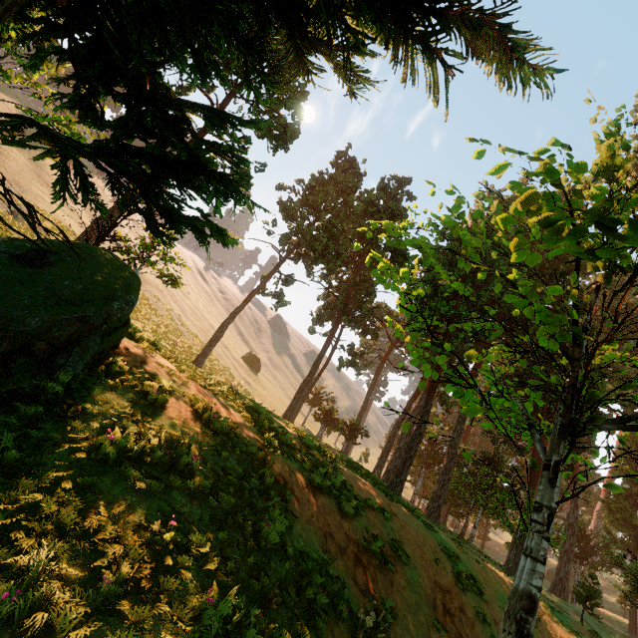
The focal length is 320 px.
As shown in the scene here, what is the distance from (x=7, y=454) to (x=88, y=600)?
2.46 meters

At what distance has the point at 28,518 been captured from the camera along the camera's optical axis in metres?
4.12

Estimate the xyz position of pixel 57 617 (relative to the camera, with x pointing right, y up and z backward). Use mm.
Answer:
(-2737, -3122, -3336)

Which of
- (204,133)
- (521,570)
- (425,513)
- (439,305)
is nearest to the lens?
(521,570)

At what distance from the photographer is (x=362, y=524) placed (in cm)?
1055

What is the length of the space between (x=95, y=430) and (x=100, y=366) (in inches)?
81.1

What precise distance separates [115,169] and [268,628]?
6546 mm

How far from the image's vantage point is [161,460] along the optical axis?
5.82 m

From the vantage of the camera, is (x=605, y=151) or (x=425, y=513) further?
(x=425, y=513)

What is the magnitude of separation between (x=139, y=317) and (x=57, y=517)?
24.0 metres

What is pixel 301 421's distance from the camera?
55.3m

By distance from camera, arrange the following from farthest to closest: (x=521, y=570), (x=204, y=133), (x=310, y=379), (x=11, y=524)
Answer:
(x=310, y=379) → (x=204, y=133) → (x=521, y=570) → (x=11, y=524)

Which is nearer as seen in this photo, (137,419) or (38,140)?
(38,140)

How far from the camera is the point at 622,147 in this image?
5.46 m

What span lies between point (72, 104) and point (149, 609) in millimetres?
6264

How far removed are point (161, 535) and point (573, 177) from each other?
289 inches

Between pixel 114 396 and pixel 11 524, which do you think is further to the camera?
pixel 114 396

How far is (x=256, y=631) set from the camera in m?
4.32

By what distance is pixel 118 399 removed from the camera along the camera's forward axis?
677 centimetres

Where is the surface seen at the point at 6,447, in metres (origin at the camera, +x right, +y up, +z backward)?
(-4.68, -1.92, -4.78)

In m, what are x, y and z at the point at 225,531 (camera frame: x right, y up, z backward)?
(-1.57, -3.59, -5.38)

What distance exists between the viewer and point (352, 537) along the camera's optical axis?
9.67m

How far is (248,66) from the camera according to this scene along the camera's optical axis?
9.25ft
